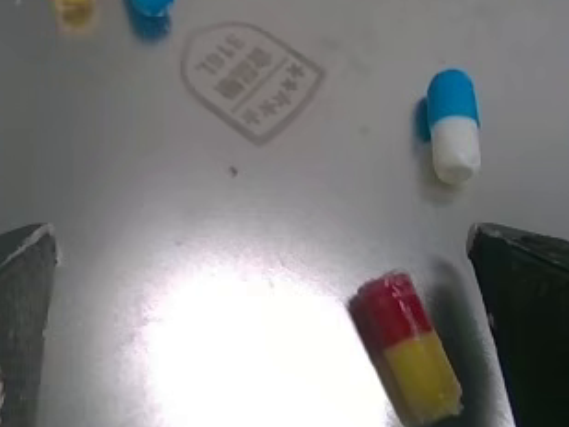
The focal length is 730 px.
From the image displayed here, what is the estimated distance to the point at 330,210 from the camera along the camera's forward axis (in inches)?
4.52

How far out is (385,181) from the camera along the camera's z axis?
11.9cm

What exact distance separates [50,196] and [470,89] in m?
0.070

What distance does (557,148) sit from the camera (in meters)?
0.127

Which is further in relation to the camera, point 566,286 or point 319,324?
point 319,324

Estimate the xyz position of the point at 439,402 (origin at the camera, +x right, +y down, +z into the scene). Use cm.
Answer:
(2.0, 2.5, 10.0)

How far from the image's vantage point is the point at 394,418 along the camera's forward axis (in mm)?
103

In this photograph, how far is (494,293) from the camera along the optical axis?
0.105m

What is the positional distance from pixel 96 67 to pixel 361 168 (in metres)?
0.047

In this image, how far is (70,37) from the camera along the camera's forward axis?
0.120 m

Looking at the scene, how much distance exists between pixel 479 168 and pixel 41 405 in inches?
3.07

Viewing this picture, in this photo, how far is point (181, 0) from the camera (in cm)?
12.7

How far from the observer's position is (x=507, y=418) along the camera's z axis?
0.106m

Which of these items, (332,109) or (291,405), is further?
(332,109)

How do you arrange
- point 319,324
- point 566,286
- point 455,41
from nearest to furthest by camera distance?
point 566,286, point 319,324, point 455,41

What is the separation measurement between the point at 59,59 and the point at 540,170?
82 mm

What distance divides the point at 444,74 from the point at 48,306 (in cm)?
7.3

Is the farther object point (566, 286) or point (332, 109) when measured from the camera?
point (332, 109)

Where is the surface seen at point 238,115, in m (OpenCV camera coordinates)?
(-0.008, -0.016, 0.119)

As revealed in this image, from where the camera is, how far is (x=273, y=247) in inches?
4.35

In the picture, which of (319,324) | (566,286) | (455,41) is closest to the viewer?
(566,286)

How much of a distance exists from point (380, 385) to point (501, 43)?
6.9 centimetres

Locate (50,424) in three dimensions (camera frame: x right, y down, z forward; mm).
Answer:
(-31, 28, 93)
